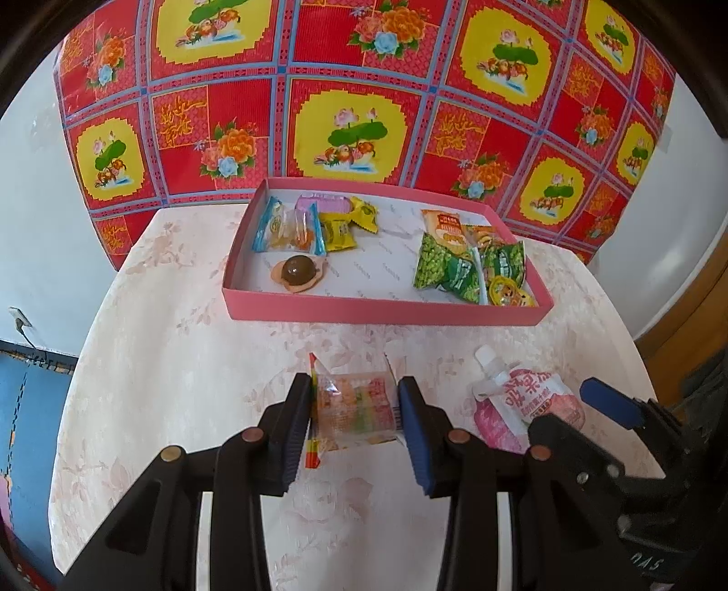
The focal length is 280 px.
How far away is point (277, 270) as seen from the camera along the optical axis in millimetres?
221

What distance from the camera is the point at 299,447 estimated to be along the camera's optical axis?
0.09 metres

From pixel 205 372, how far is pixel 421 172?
0.957 feet

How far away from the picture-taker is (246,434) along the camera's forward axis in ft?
0.25

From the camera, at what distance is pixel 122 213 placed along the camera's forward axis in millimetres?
257

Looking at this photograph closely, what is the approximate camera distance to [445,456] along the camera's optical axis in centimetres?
7.3

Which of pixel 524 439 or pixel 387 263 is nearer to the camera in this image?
pixel 524 439

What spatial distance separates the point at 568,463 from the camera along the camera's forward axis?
75mm

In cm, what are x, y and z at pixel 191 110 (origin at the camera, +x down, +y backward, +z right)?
(-20.0, -18.9, -16.2)

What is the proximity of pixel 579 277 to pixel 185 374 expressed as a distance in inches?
18.67

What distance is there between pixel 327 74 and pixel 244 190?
158 mm

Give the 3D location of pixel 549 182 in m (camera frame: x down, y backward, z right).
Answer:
(-0.176, -0.285, 0.271)

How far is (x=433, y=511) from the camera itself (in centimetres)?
12.8

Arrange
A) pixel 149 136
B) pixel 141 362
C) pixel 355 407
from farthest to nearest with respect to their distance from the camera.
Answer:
pixel 149 136
pixel 141 362
pixel 355 407

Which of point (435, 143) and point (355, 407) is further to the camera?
point (435, 143)

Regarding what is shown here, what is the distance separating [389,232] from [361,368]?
0.525 ft

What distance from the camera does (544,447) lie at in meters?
0.06
